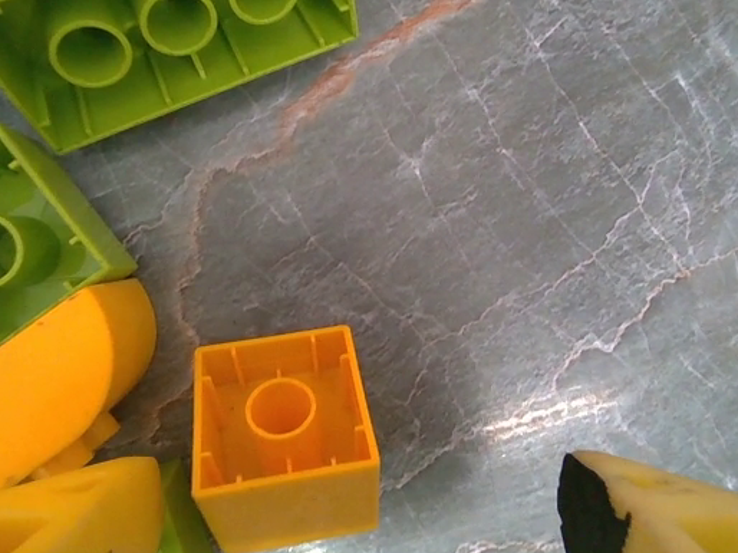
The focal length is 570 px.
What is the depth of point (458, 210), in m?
0.13
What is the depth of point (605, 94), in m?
0.13
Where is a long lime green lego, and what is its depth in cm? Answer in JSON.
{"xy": [105, 29], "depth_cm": 10.0}
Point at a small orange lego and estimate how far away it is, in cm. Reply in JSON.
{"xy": [285, 438], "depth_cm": 10.0}
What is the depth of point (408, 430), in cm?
12.8
